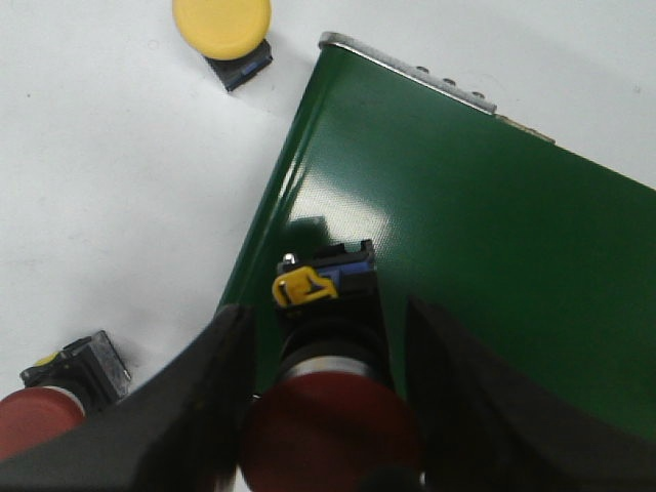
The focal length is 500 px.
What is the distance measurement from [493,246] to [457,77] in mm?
112

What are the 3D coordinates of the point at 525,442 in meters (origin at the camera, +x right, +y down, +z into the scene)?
(0.025, 0.028, 0.066)

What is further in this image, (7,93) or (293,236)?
(7,93)

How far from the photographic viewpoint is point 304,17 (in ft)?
0.899

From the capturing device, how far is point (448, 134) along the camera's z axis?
0.219 meters

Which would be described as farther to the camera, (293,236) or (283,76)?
(283,76)

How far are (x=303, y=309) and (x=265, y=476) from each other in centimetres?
4.1

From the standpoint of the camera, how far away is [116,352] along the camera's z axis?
276 millimetres

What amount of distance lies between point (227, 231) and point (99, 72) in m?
0.105

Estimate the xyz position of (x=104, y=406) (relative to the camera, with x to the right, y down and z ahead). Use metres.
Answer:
(-0.106, 0.087, 0.240)

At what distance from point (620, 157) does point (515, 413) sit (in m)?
0.284

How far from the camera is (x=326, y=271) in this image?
13.6cm

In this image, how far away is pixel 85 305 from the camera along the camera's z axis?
0.893 feet

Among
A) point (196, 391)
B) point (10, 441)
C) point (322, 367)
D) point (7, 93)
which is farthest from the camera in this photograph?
point (7, 93)

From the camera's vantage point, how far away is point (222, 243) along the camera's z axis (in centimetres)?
27.9

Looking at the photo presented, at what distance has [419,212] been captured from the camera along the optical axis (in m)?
0.220

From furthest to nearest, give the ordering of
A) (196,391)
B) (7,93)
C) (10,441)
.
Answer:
(7,93)
(10,441)
(196,391)

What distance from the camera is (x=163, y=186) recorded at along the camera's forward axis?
0.272m

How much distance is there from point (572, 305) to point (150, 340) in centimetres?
21.7

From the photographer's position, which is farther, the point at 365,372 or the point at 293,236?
the point at 293,236

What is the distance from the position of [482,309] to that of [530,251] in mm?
34

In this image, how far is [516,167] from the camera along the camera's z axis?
0.224 metres

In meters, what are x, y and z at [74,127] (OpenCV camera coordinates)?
(-0.133, -0.050, 0.264)
